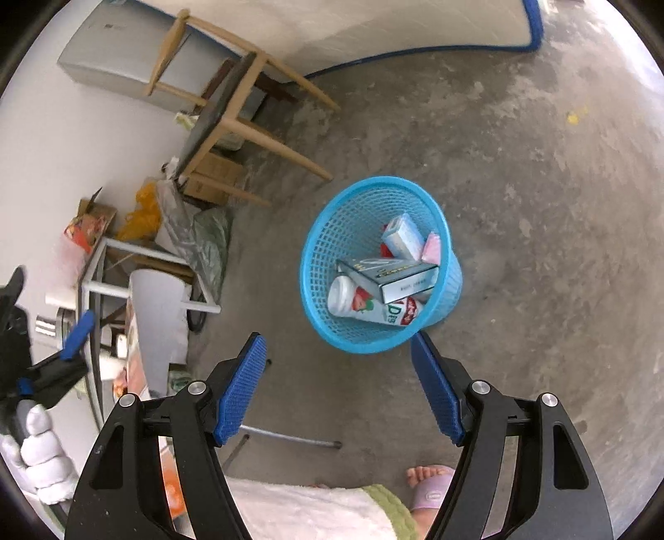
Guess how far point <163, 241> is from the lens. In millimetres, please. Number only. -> 1436
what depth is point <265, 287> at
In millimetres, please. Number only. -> 909
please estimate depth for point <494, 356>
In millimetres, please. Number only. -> 388
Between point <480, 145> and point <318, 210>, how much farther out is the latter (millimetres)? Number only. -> 322
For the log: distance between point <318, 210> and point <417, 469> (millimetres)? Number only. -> 753
